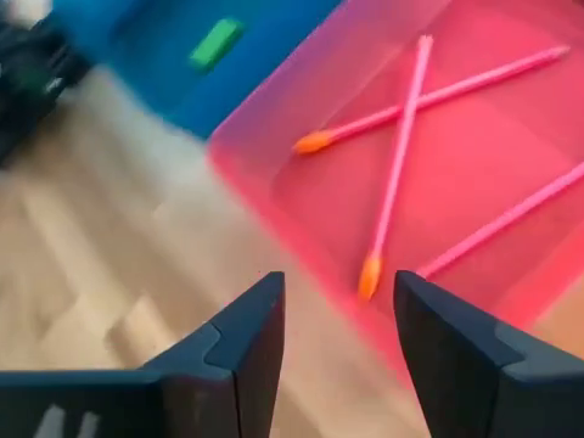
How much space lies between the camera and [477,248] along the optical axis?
23.4cm

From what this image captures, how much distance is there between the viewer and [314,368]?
246mm

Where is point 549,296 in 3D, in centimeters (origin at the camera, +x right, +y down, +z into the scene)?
(14.5, 4.4, 21.5)

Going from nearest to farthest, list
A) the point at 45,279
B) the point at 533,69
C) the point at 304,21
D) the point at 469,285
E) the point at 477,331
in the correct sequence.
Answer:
the point at 477,331 → the point at 469,285 → the point at 533,69 → the point at 304,21 → the point at 45,279

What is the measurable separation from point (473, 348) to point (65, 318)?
333mm

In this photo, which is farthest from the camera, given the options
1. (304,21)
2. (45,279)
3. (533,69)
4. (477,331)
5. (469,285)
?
(45,279)

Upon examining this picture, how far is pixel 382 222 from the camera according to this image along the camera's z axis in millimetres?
255

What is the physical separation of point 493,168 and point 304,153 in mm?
127

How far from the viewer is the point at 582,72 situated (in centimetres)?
24.1

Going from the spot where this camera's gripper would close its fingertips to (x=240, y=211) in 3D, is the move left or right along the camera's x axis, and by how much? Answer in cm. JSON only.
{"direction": "left", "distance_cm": 5.2}

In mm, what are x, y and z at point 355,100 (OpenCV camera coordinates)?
(47, -87, 287)

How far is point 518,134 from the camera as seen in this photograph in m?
0.243

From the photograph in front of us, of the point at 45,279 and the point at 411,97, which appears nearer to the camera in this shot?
the point at 411,97

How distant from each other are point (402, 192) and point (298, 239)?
7.6 centimetres

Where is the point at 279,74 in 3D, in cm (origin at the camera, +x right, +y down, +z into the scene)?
(-1.0, -11.5, 31.6)

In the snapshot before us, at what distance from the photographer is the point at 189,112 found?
0.914ft

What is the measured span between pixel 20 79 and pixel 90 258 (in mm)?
177

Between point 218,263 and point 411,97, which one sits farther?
point 218,263

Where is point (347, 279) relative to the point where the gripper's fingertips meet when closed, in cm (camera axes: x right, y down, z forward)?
(2.2, 2.0, 14.6)

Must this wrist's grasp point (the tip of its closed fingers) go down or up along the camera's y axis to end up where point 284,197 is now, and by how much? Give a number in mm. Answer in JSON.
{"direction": "up", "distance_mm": 34}

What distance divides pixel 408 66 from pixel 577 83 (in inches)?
4.23

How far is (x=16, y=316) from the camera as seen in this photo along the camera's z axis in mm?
333

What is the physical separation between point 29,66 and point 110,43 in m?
0.072

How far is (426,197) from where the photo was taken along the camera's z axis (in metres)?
0.252

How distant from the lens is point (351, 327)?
246mm

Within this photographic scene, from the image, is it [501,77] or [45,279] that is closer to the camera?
[501,77]

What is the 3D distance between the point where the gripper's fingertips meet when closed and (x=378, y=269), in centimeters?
14.4
